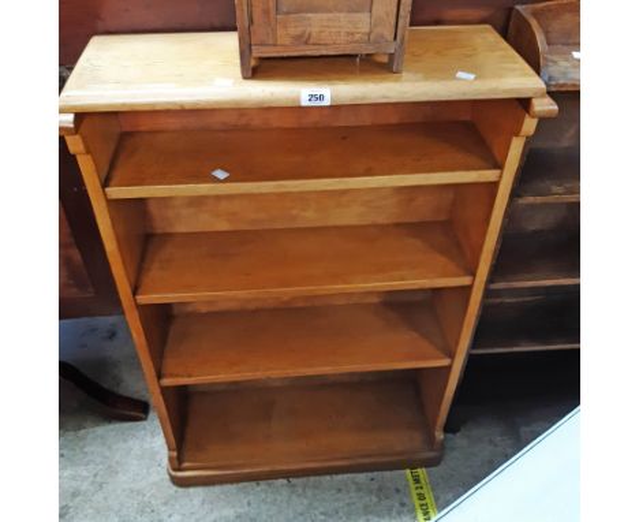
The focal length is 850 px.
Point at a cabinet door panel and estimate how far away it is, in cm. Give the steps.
Pixel: (322, 29)
Opposite edges: (277, 30), (369, 28)
Size in the image = √((369 − 277)² + (30 − 28)²) = 92 px
Real size ≈ 14.9 cm
Depth = focal length × real size / size in the image = 850 × 14.9 / 92 = 137.7 cm
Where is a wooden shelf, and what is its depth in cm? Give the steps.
Pixel: (299, 160)
Opposite edges: (114, 166), (490, 155)
Size in the image = √((490 − 114)² + (166 − 155)²) = 376 px
Real size ≈ 69.2 cm
Depth = focal length × real size / size in the image = 850 × 69.2 / 376 = 156.4 cm
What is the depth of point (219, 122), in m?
1.67
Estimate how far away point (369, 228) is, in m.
1.83
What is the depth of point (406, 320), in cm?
196.3
